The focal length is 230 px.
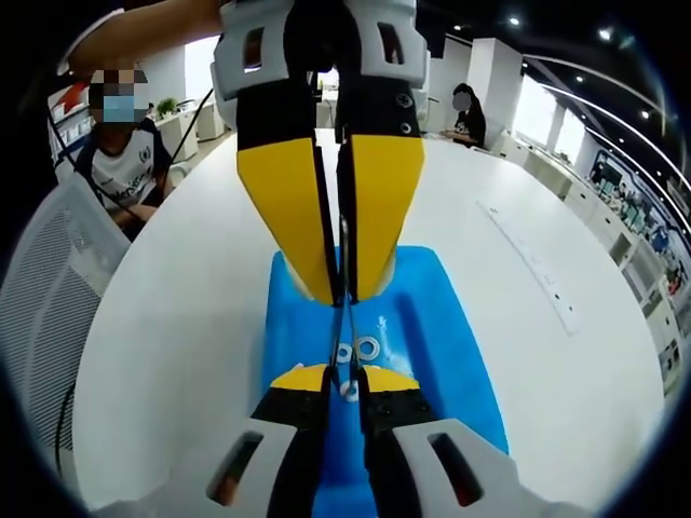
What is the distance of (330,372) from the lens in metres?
0.097

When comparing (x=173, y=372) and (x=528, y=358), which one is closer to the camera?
(x=173, y=372)

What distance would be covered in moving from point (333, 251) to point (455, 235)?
0.266 m

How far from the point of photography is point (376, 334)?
6.83 inches

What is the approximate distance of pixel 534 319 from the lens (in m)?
0.192

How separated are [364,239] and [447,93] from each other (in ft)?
15.459

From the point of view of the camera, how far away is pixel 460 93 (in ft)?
4.966

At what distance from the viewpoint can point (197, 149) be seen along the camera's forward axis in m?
2.647

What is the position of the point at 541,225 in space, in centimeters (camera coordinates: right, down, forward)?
(42.0, -8.3, 36.0)

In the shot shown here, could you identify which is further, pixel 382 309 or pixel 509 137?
pixel 509 137

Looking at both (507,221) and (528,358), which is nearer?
(528,358)

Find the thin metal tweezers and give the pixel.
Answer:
[353,337]

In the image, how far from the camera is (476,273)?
9.27 inches

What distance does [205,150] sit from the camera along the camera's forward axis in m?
2.683

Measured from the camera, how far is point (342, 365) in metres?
0.152

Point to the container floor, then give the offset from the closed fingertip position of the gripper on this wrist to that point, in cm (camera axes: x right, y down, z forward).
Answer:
[432, 325], offset (5.9, -1.5, 3.4)

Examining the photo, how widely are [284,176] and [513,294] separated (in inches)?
10.79

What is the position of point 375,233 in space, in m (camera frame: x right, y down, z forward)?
(0.007, -0.008, 0.061)

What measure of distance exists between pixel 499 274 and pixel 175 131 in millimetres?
3595
